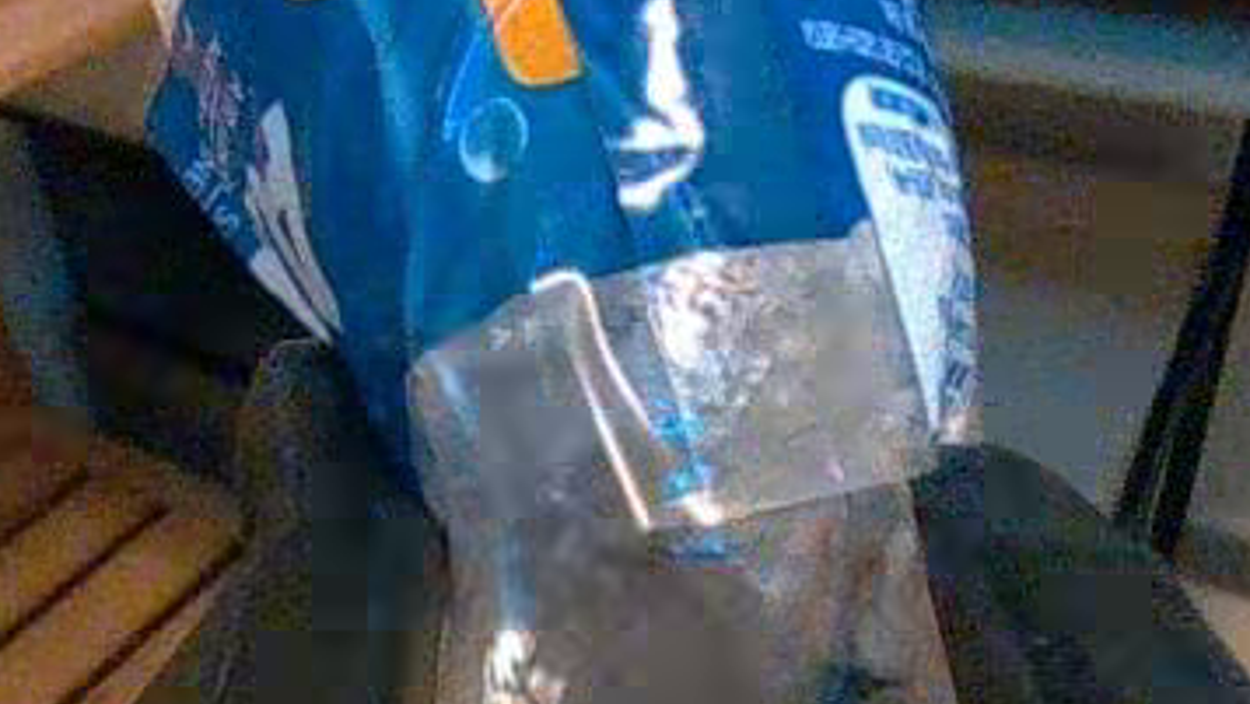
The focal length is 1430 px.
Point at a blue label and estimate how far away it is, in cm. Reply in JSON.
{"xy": [561, 1], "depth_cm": 8.3}
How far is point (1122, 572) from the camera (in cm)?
7.8
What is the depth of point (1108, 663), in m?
0.072
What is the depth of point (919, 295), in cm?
8.6
